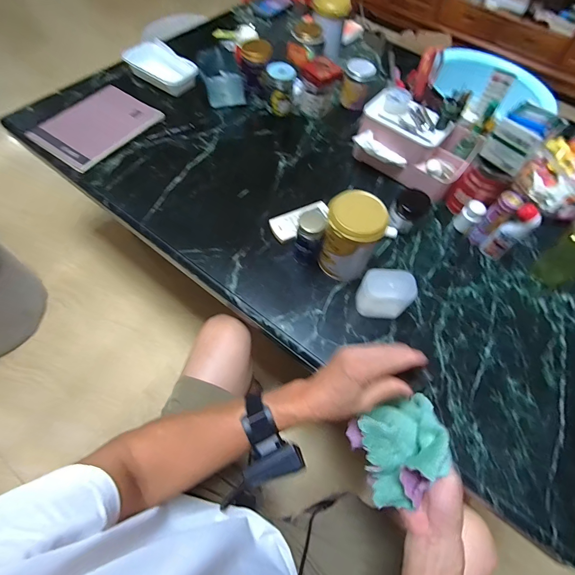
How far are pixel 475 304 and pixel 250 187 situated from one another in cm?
53.1

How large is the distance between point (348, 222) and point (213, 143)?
1.529 feet

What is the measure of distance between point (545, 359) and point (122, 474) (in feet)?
2.255

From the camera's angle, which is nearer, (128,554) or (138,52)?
(128,554)

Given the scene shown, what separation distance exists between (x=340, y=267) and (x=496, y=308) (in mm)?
316

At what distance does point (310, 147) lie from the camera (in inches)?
32.08

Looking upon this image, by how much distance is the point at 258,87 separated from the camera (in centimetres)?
89.2

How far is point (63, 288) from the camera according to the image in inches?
46.78

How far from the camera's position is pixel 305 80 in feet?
2.744

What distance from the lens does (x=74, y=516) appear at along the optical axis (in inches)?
9.66

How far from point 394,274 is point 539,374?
0.316m

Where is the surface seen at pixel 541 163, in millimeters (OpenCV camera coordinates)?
(591, -288, 751)

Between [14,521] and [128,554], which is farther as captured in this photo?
[128,554]

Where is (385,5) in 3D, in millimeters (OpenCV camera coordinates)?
(614, -1765, 2020)

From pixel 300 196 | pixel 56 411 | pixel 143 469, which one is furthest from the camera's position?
pixel 56 411

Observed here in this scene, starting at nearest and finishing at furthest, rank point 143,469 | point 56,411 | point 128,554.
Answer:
point 128,554, point 143,469, point 56,411

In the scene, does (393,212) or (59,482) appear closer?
(59,482)

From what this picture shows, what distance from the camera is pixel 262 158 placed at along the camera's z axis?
0.777 metres

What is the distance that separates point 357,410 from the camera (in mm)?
383

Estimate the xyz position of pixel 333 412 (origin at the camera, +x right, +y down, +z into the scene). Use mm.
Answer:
(55, 148, 383)

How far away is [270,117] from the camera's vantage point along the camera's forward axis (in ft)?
2.810

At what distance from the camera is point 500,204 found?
0.611 m

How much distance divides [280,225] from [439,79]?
55.4cm
